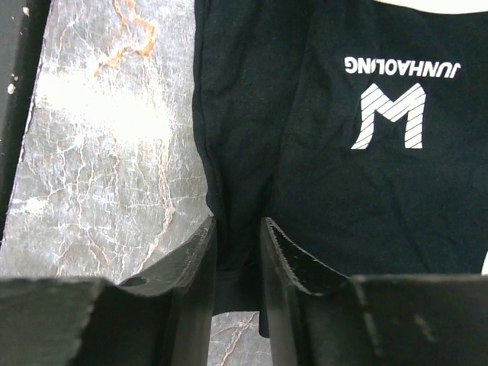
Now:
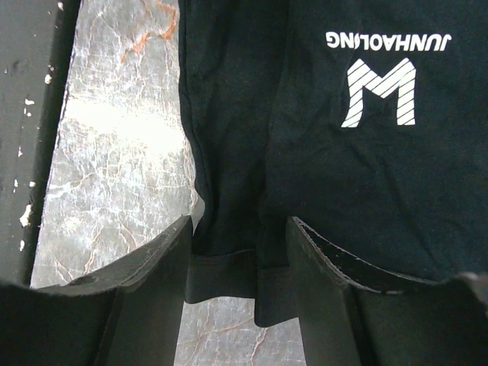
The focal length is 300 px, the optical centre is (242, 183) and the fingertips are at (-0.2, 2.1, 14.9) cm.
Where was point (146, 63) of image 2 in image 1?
[122, 79]
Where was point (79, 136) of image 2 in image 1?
[47, 151]
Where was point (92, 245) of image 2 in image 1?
[60, 260]
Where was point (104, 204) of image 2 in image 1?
[73, 220]
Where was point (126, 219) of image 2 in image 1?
[96, 235]
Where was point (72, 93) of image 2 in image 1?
[38, 105]
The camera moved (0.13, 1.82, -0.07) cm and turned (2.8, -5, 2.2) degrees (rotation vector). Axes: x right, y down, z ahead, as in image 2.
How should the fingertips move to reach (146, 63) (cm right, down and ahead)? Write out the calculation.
Same point in image 1: (122, 79)
Lens distortion: small
Corrected for the turn = (122, 79) rotated by (-2.8, 5, -2.2) degrees = (150, 102)
Parallax in y = 102 - 63 = 39 px
Pixels from centre = 102 - 183 = -81 px
Depth = (focal length × move down - pixels from centre × move ahead) / parallax = (300 × 1.82 - (-81) × (-0.07)) / 39 = (546 - 5.67) / 39 = 540.33 / 39 = 13.9 cm
Right of the camera = (x - centre x) × depth / focal length = (146 - 242) × 13.9 / 300 = -4.4 cm
Down from the camera = (y - centre y) × depth / focal length = (63 - 183) × 13.9 / 300 = -5.6 cm
Offset = (right, down, depth) - fingertips = (-4.4, -5.6, 13.9) - (-0.2, 2.1, 14.9) = (-4.2, -7.7, -1.0) cm
Between the fingers? no
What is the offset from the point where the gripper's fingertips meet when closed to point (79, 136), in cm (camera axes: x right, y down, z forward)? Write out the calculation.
Same point in image 1: (47, 151)
Lens distortion: small
Corrected for the turn = (47, 151) rotated by (-2.8, 5, -2.2) degrees = (82, 174)
Parallax in y = 174 - 136 = 38 px
Pixels from centre = 174 - 183 = -9 px
Depth = (focal length × move down - pixels from centre × move ahead) / parallax = (300 × 1.82 - (-9) × (-0.07)) / 38 = (546 - 0.63) / 38 = 545.37 / 38 = 14.4 cm
Right of the camera = (x - centre x) × depth / focal length = (79 - 242) × 14.4 / 300 = -7.8 cm
Down from the camera = (y - centre y) × depth / focal length = (136 - 183) × 14.4 / 300 = -2.3 cm
Offset = (right, down, depth) - fingertips = (-7.8, -2.3, 14.4) - (-0.2, 2.1, 14.9) = (-7.6, -4.4, -0.5) cm
Between the fingers? no
